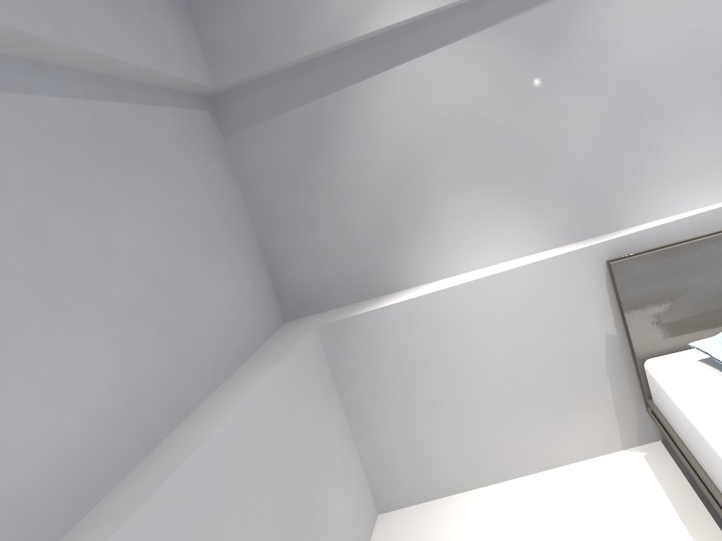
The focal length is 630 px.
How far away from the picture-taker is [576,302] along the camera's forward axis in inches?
102

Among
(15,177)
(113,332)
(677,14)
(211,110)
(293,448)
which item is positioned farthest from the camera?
(211,110)

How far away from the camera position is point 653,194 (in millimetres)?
2613

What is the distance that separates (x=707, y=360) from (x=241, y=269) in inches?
72.6

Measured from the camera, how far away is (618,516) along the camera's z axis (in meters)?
2.27

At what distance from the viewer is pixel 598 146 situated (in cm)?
261

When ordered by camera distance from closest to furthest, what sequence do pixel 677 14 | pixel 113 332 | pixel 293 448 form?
pixel 113 332 → pixel 293 448 → pixel 677 14

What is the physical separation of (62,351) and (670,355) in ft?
7.03

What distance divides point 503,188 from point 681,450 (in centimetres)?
122

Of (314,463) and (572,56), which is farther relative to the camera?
(572,56)

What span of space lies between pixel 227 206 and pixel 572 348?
159 centimetres

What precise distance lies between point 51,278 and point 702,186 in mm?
2434

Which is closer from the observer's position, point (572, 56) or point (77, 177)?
point (77, 177)

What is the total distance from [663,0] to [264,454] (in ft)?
7.48

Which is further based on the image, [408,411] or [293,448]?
[408,411]

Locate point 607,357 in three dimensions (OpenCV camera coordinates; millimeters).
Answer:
(1034, 365, 2624)

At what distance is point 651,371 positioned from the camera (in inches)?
93.9

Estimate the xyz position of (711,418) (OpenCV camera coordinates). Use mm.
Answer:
(1067, 450, 1906)

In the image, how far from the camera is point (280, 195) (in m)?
2.87

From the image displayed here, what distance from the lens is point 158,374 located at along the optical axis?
1841 millimetres

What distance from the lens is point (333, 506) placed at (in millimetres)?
2339

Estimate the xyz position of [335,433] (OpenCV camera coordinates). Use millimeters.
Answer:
(-105, 667, 2553)

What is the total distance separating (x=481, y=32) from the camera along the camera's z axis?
260 cm
